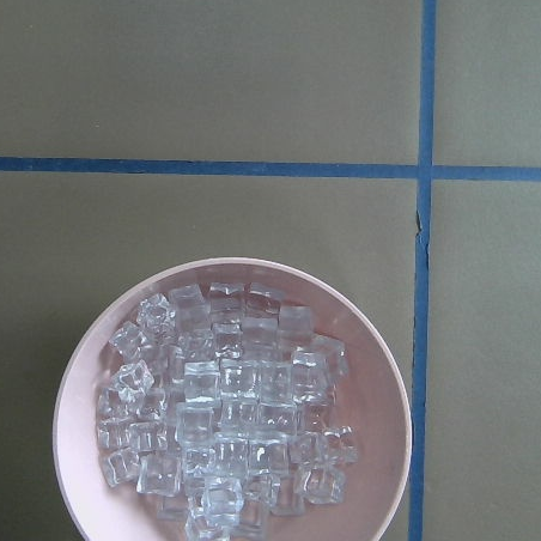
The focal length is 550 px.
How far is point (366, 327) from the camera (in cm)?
31.0
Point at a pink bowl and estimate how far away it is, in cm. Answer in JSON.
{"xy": [105, 514], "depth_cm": 33.8}
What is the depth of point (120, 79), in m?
0.41
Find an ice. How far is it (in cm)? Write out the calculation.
Location: (162, 468)
Opposite edges: (140, 471), (180, 476)
Apparent span = √((180 − 140)² + (476 − 471)²) = 40 px
Real span ≈ 2.6 cm
Distance = focal length × real span / apparent span = 550 × 2.6 / 40 = 35.8 cm
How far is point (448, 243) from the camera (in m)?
0.41
